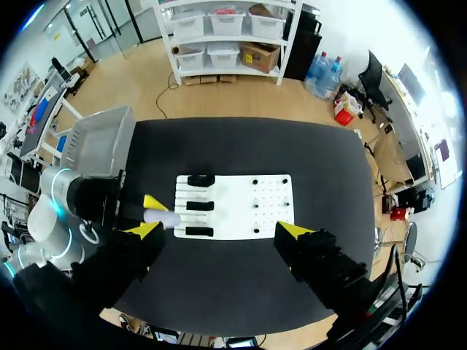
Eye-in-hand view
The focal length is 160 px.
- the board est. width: 6.2 inches
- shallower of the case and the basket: The case
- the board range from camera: 14.2 inches
